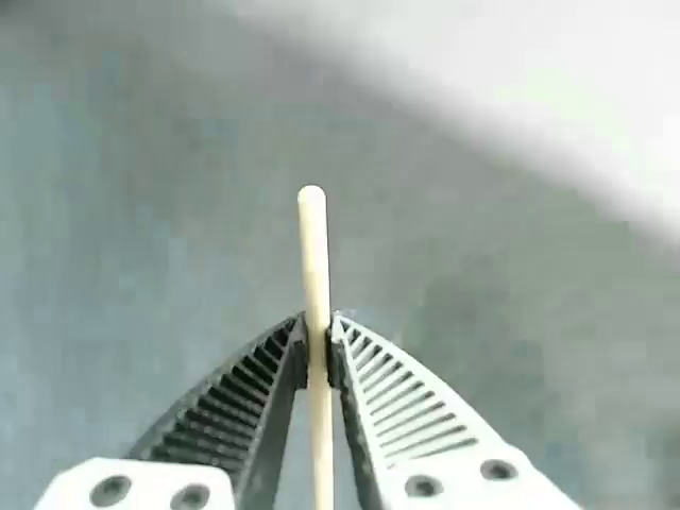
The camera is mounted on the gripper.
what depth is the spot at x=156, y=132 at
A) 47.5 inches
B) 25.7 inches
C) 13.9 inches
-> C
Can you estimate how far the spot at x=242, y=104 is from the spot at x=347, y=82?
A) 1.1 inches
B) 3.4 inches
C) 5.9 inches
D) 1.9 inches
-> B
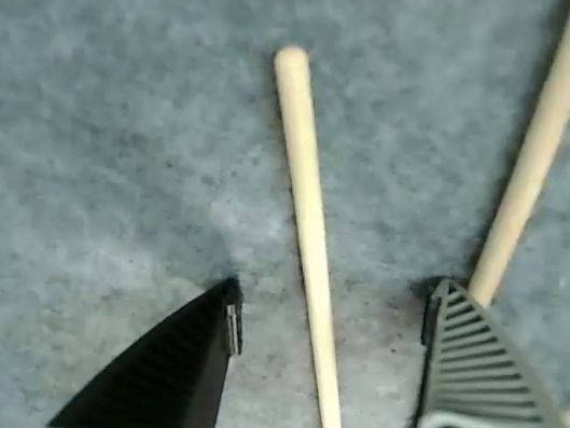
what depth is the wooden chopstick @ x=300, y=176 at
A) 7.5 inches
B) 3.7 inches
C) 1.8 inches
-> B
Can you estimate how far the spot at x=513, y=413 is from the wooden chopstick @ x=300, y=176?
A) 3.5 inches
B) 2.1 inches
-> B
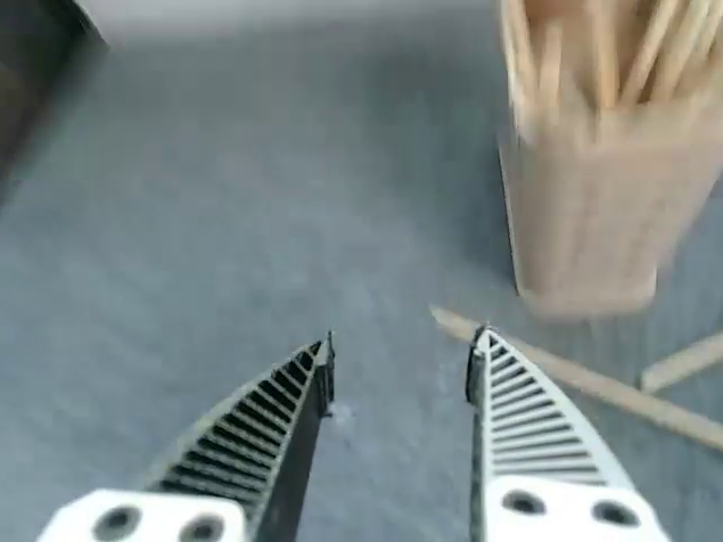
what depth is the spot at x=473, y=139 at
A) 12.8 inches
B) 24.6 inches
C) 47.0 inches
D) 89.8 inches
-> A
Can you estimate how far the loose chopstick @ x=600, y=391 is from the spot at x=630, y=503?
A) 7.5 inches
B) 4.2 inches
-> A
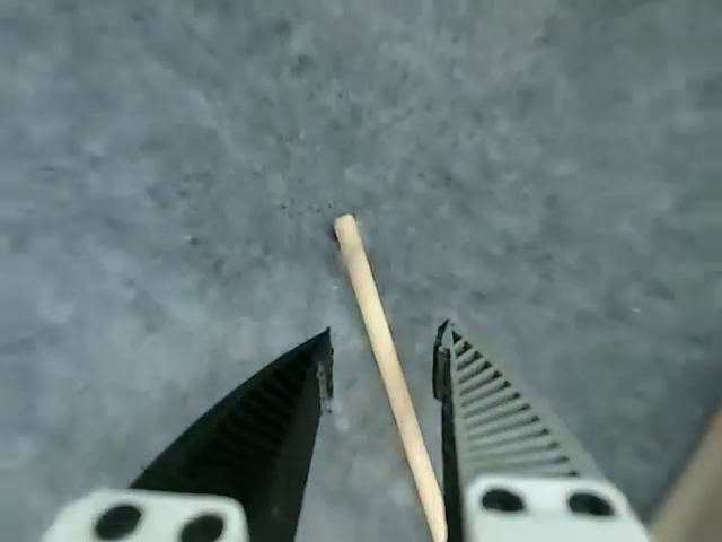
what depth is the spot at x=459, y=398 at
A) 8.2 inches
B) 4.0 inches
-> B
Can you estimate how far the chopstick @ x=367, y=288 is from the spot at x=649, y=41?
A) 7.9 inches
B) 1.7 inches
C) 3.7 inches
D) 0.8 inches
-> C
